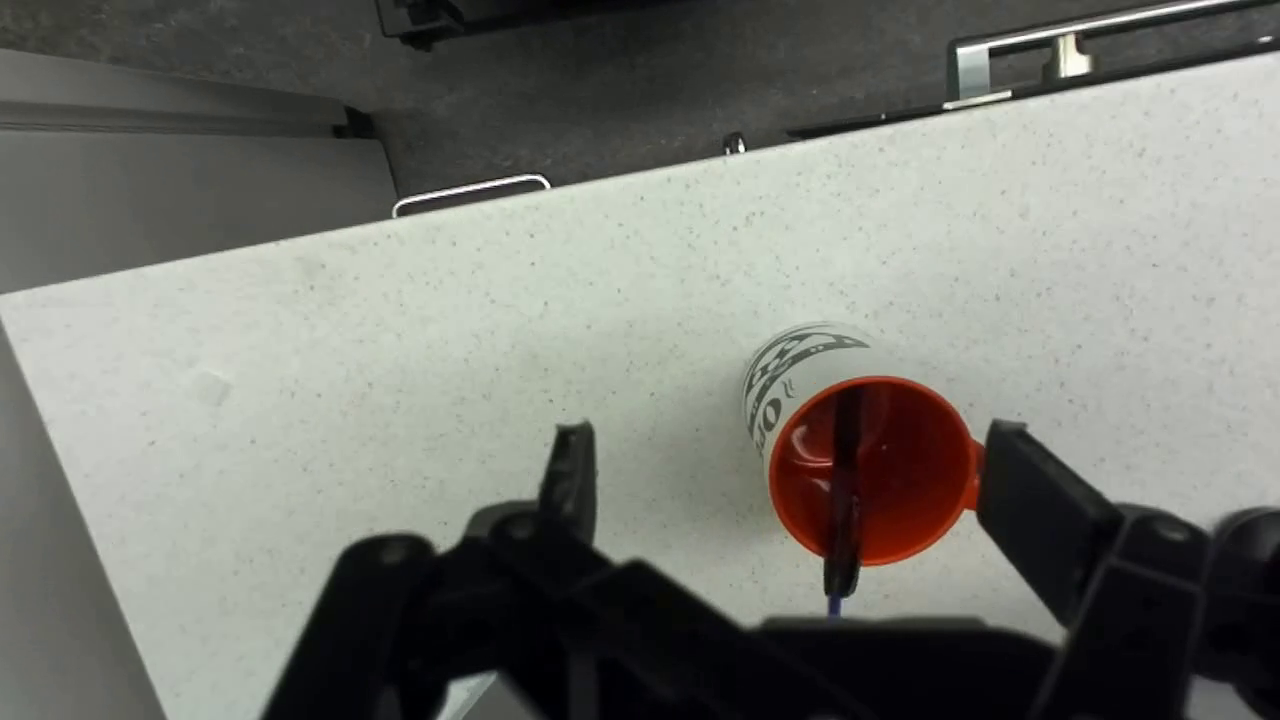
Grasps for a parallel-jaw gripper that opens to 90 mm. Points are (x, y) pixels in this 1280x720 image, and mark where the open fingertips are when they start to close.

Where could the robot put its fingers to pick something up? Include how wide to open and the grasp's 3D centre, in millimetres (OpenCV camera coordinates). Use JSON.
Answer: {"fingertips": [[761, 490], [930, 379]], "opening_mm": 90, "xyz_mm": [91, 33, 333]}

